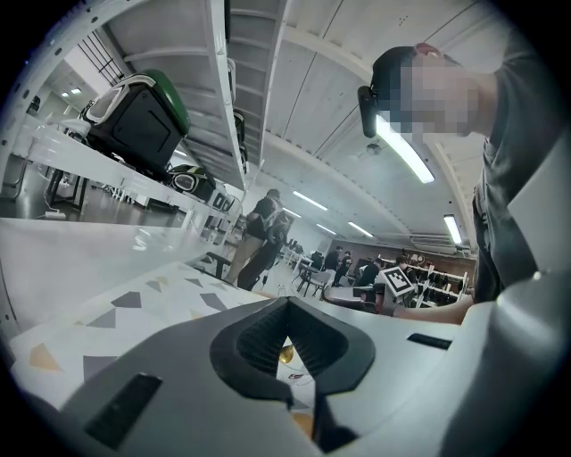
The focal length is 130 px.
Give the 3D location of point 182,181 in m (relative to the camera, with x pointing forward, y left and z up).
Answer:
(0.775, 0.724, 0.329)

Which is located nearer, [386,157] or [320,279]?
[386,157]

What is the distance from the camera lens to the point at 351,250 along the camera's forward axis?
14.506 feet

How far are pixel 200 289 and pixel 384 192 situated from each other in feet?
11.330

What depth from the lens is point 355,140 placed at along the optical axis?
1.787 m

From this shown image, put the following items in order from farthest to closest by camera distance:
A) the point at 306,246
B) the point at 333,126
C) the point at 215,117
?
the point at 306,246, the point at 333,126, the point at 215,117

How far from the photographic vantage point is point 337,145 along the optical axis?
2078 mm

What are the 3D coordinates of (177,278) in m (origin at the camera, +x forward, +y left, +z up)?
(0.378, 0.380, -0.172)

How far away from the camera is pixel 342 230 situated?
4458 millimetres

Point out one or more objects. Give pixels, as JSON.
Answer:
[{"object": "spoon", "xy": [283, 353]}]

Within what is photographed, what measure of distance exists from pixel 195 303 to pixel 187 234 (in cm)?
144.2

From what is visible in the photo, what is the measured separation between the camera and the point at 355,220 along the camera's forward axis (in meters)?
4.254

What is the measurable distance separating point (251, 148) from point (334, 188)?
8.371ft

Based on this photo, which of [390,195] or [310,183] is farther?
[310,183]

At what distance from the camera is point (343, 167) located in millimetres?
2531

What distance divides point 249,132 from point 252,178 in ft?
2.494

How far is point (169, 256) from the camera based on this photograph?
66.1 cm

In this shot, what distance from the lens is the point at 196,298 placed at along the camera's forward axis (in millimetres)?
342
